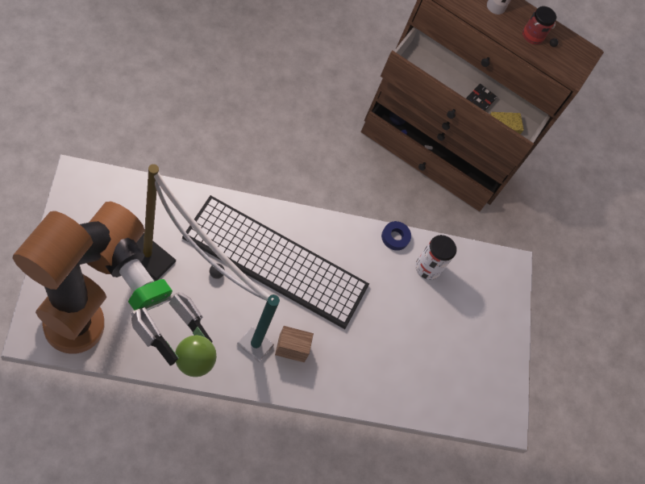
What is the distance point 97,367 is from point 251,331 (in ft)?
1.12

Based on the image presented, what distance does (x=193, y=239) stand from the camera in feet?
7.05

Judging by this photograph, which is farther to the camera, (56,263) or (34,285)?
(34,285)

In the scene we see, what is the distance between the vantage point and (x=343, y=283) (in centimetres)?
217.3

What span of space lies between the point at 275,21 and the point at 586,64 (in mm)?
1281

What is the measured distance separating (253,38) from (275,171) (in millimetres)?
577

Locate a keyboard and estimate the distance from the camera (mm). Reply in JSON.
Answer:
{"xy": [280, 262], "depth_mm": 2164}

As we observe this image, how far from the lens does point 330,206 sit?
3.27 metres

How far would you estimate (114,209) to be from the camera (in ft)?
5.92

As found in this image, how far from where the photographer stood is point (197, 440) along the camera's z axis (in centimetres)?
282.9

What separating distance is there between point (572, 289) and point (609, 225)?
33.0 cm

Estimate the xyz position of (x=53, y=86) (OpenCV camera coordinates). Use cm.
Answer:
(-94.4, -54.5, 325.3)

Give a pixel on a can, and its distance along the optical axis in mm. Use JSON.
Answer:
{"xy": [435, 256], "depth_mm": 2136}

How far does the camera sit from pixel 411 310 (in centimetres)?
219.7

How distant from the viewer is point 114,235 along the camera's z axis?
178.3cm

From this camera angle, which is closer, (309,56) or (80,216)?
(80,216)

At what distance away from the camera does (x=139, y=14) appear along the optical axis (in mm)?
3456

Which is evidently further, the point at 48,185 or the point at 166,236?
the point at 48,185

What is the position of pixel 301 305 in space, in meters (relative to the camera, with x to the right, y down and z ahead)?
(-0.048, 0.146, 2.144)
